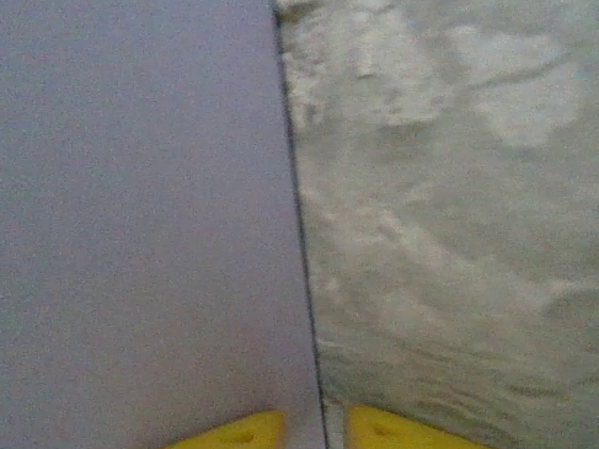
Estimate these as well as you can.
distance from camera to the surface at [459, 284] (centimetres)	6.7
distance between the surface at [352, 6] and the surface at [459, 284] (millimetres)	41
